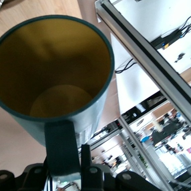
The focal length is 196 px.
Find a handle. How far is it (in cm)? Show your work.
Position in the image: (61, 147)
Edge pixels: (47, 153), (77, 149)
Size in the image = √((77 - 47)² + (153 - 149)²) = 30 px
Real size ≈ 1.7 cm
Depth = focal length × real size / size in the image = 196 × 1.7 / 30 = 11.1 cm
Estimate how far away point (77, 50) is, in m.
0.163
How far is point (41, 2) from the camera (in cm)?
42.8
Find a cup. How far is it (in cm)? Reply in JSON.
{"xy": [50, 67], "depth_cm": 18.4}
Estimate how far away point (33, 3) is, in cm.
42.0
